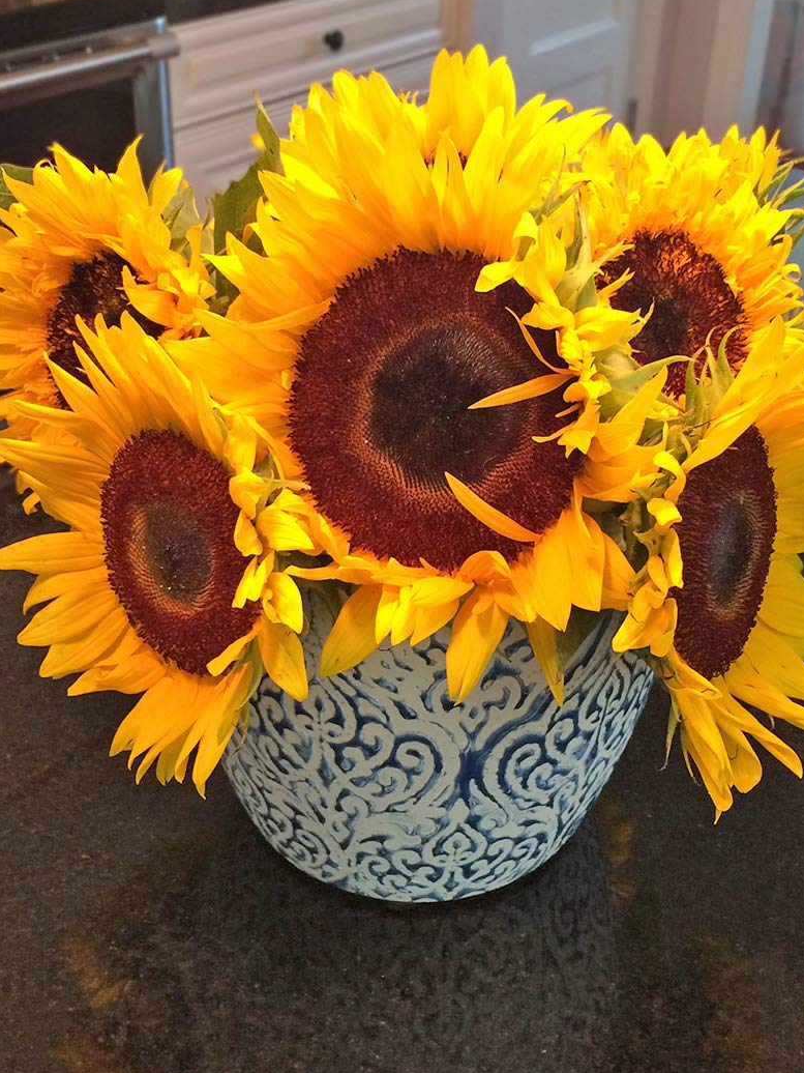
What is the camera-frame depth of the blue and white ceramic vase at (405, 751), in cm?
55.5
